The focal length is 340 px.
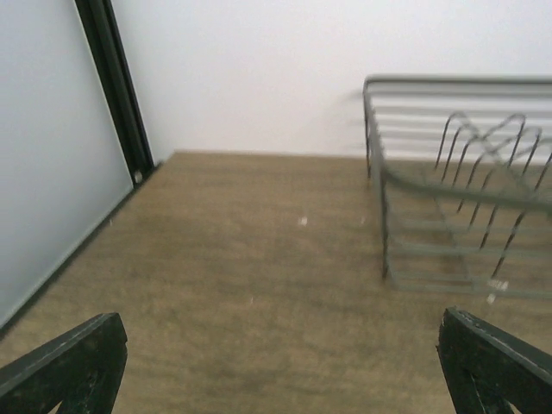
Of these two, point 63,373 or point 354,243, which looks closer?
point 63,373

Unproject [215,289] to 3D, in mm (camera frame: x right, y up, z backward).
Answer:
(-55, -68, -287)

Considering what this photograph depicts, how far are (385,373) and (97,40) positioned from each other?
1.555 feet

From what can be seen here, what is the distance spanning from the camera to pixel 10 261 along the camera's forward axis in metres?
0.332

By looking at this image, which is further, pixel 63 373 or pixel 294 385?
pixel 294 385

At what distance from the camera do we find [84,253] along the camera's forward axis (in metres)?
0.332

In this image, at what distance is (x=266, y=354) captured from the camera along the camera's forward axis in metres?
0.236

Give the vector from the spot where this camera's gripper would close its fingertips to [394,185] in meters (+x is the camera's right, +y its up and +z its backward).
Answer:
(0.071, 0.050, -0.113)

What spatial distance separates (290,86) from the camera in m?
0.443

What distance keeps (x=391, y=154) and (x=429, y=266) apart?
8.67 inches

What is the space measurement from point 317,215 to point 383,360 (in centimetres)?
17.4

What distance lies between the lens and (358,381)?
217 mm

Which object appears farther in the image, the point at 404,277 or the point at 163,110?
the point at 163,110

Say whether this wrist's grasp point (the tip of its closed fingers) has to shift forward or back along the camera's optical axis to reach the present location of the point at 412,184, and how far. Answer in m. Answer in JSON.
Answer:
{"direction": "forward", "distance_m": 0.105}

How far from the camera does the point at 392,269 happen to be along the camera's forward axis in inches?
11.73

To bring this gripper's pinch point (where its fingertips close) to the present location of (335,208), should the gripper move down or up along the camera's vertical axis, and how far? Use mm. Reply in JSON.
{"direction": "up", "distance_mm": 37}

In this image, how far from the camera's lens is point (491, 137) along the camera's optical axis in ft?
1.459

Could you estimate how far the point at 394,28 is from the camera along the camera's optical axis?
0.388 m

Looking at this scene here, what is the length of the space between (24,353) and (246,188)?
266 millimetres

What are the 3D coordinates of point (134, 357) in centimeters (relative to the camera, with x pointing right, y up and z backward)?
(-10.2, -10.4, -23.7)

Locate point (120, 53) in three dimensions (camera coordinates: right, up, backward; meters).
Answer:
(-0.208, 0.205, -0.438)

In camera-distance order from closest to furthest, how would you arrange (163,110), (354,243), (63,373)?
(63,373) → (354,243) → (163,110)

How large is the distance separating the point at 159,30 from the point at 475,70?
1.288 ft

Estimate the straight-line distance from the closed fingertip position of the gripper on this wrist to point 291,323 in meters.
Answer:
0.169

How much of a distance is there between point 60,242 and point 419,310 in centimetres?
39.4

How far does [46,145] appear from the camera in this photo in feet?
1.197

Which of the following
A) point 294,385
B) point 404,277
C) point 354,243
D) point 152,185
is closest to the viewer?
point 294,385
